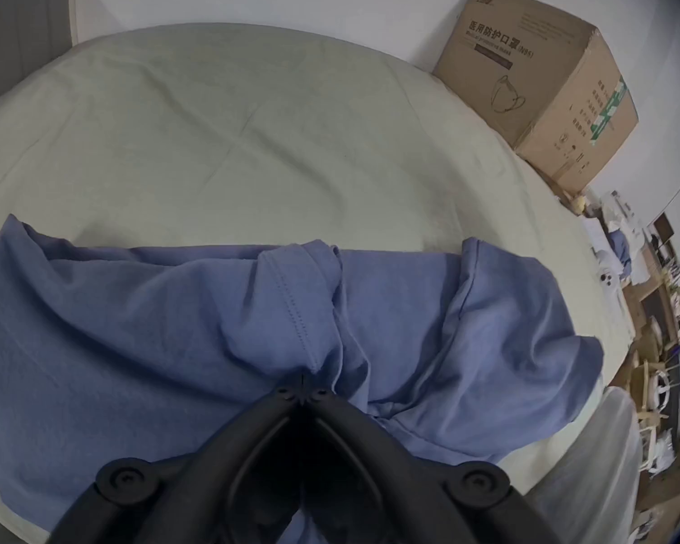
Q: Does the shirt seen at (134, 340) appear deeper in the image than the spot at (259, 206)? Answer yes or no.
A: No
